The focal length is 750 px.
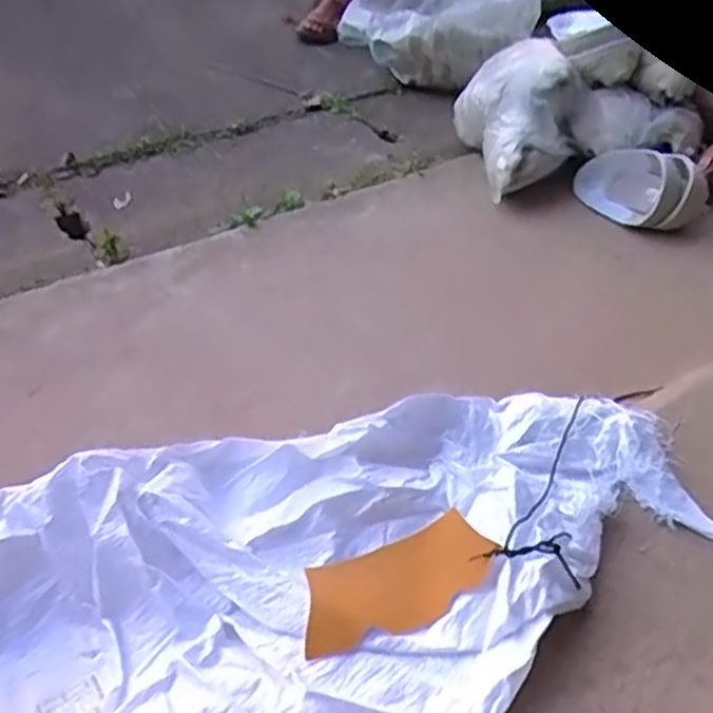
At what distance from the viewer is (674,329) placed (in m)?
1.323

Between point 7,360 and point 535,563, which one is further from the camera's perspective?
point 7,360

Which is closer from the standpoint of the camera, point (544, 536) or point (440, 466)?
point (544, 536)

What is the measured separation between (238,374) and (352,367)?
0.191m

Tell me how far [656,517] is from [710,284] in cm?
63.5

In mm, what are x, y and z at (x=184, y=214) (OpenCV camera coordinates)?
(-345, -284, 1499)

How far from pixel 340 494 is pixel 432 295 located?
516 mm

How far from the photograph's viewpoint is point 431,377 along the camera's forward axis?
1.229m

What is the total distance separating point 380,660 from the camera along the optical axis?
2.634 ft

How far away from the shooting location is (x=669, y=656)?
2.772ft

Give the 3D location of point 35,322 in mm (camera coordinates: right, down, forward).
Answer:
(-546, -58, 1276)

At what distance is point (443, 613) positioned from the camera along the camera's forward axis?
0.838 m

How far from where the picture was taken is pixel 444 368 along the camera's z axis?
123.9cm

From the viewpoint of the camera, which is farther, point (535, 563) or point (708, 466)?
point (708, 466)

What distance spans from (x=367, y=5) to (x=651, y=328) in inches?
63.32

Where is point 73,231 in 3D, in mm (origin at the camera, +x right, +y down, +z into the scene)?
(-595, -262, 1575)

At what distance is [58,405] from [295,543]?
43.5 cm

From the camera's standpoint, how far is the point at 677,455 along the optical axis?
1063mm

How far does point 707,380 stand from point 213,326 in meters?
0.807

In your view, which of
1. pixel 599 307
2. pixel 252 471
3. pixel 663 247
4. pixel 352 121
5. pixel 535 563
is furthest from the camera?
pixel 352 121

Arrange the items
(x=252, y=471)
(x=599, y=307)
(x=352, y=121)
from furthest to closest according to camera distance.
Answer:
(x=352, y=121) > (x=599, y=307) > (x=252, y=471)

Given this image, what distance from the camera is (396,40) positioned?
80.51 inches

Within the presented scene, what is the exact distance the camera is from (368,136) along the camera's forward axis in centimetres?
188.3
